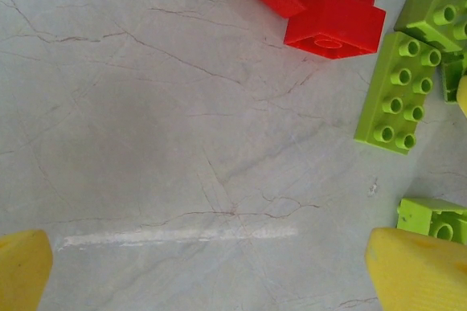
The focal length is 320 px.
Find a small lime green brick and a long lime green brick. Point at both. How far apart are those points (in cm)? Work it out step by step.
Small lime green brick: at (437, 218), depth ≈ 17.9 cm
Long lime green brick: at (401, 83), depth ≈ 16.7 cm
Gap in the image plane ≈ 8.1 cm
Depth gap = 17.9 − 16.7 = 1.2 cm
Distance = √(gap in the image plane² + depth gap²) = √(8.1² + 1.2²) = 8.2 cm
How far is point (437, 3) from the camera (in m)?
0.16
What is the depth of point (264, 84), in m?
0.16
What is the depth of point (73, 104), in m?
0.14
